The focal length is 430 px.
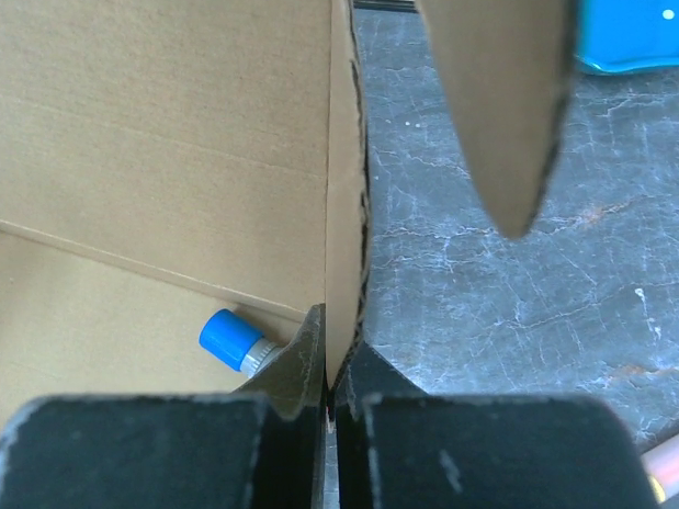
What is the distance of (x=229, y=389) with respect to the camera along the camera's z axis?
26.7cm

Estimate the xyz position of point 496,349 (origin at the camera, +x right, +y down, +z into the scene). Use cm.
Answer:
(9.8, 5.9, 26.7)

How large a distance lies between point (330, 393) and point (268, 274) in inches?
6.08

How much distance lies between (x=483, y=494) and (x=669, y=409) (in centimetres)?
30.4

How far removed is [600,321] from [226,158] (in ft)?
0.801

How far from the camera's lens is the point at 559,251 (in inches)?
10.84

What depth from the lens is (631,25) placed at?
27.2 cm

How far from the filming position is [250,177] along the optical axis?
0.166m

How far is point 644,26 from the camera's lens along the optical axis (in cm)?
27.1

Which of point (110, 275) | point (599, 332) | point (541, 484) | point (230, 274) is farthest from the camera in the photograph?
point (110, 275)

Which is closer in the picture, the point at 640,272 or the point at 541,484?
the point at 541,484

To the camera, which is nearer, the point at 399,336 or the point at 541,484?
the point at 541,484

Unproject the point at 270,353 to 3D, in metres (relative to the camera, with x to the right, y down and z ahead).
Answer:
(-0.041, 0.058, 0.251)

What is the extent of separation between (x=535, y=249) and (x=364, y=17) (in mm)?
205

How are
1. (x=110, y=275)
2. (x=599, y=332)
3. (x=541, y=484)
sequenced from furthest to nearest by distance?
1. (x=110, y=275)
2. (x=599, y=332)
3. (x=541, y=484)

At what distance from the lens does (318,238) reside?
0.188 m

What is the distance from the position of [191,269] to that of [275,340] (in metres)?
0.067

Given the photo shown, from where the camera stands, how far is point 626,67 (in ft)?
0.829

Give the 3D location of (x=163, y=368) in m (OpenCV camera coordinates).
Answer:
(-0.112, 0.073, 0.272)

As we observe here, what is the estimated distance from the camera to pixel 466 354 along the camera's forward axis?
268mm

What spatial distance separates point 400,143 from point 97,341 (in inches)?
9.51

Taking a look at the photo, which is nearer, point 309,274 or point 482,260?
point 309,274

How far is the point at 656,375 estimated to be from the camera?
10.20 inches
